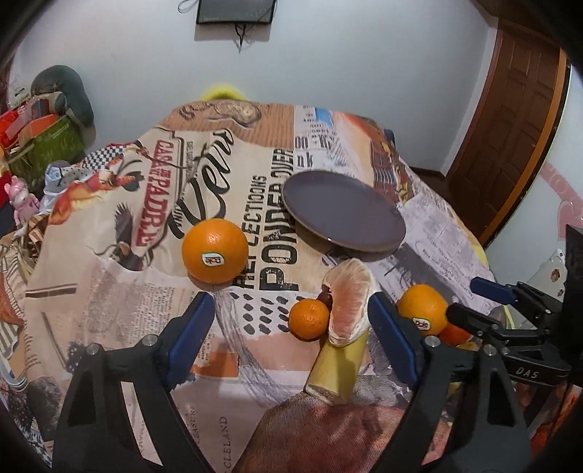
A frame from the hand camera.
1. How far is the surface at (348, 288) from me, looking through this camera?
18.9 cm
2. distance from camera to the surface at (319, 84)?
114.1 cm
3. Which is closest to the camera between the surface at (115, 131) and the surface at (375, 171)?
the surface at (375, 171)
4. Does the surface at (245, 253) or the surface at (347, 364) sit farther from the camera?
the surface at (245, 253)
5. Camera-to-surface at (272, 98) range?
115.9 cm
